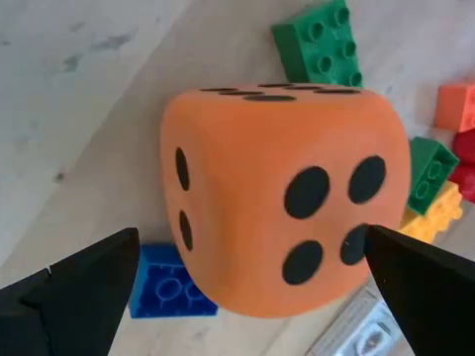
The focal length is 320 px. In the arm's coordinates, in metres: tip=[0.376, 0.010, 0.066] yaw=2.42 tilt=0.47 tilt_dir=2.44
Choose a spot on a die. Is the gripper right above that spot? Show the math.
Die: at (282, 198)
Going straight down, the gripper lands at: (249, 237)
Offset right in the image ~ 0.004 m
Offset up in the image ~ 0.018 m
Image right, in the arm's axes = (cos(yaw), sin(yaw)) = (cos(2.42), sin(2.42)) = (-0.751, 0.661)
Image up, in the arm's axes = (-sin(yaw), cos(yaw)) = (-0.661, -0.751)
Move = offset right * image right + offset up * image up = 0.004 * (-0.751, 0.661) + 0.018 * (-0.661, -0.751) = (-0.015, -0.011) m
New position = tip + move = (0.376, 0.010) + (-0.015, -0.011) = (0.361, -0.001) m
Length of the move = sqrt((-0.015)**2 + (-0.011)**2) = 0.019 m
Lined up (within 0.02 m)? 0.019 < 0.02, so yes
